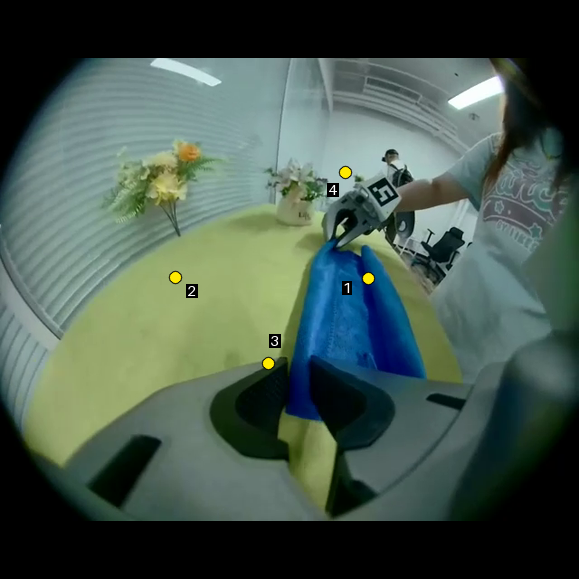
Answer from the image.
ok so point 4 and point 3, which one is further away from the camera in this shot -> The farther one is point 4.
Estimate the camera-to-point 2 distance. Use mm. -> I'd say 177 millimetres.
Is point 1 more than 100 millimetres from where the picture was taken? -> Yes
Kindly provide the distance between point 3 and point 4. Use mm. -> Estimated: 3153 millimetres.
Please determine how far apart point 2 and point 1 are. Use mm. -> Estimated: 315 millimetres.
